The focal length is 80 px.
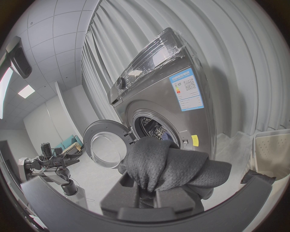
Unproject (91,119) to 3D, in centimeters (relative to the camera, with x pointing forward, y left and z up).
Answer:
(337.5, 259.7, -21.2)

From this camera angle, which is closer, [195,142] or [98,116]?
[195,142]

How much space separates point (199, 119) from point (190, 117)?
0.027 metres

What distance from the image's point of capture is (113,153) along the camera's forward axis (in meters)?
0.589

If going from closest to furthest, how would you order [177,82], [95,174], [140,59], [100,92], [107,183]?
[177,82] < [140,59] < [107,183] < [95,174] < [100,92]

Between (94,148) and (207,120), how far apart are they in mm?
741

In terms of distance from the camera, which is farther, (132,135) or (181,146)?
(132,135)

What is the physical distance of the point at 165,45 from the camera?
160 millimetres

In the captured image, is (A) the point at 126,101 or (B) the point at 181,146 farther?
(A) the point at 126,101

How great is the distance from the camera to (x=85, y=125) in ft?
10.254

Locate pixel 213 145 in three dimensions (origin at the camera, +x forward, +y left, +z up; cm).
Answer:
(22.5, -25.3, -11.1)

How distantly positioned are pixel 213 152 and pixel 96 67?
200.1cm

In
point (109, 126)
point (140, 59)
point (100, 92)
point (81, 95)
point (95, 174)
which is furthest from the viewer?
point (81, 95)

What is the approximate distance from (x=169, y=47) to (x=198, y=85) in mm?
122

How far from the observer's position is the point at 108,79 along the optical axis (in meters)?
1.337

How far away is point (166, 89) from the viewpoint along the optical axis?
0.765 ft

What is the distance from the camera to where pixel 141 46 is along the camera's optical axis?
0.701 m

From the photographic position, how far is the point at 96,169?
1.077 meters

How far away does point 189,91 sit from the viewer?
0.627 feet

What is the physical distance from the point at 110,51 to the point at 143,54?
1308mm

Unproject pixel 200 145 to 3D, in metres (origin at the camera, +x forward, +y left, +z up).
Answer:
(0.243, -0.202, -0.111)

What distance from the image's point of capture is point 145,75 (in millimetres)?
248

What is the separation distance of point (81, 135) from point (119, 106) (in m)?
3.238
